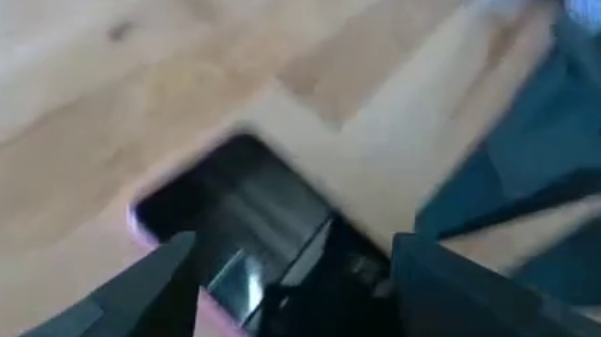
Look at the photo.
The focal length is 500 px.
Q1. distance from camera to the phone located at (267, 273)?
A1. 7.3 inches

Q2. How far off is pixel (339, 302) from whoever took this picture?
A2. 7.5 inches

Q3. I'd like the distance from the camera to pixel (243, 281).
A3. 7.1 inches

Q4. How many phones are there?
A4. There is one phone.

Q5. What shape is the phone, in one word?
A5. Rectangular

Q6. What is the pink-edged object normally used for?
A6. It is normally used for making calls, sending messages and running apps.

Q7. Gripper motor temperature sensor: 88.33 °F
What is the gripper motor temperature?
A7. 88.33 °F

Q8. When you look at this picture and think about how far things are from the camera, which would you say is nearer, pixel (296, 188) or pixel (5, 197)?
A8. Pixel (5, 197)

